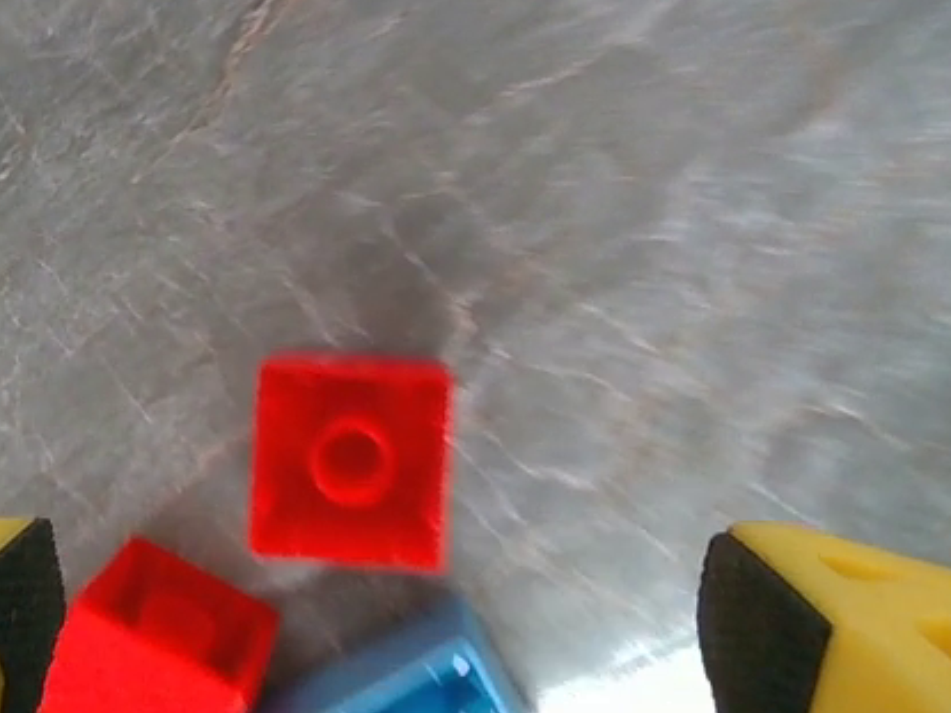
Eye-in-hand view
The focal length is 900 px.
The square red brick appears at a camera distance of 148 millimetres.
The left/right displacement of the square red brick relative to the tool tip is 4 millimetres left.
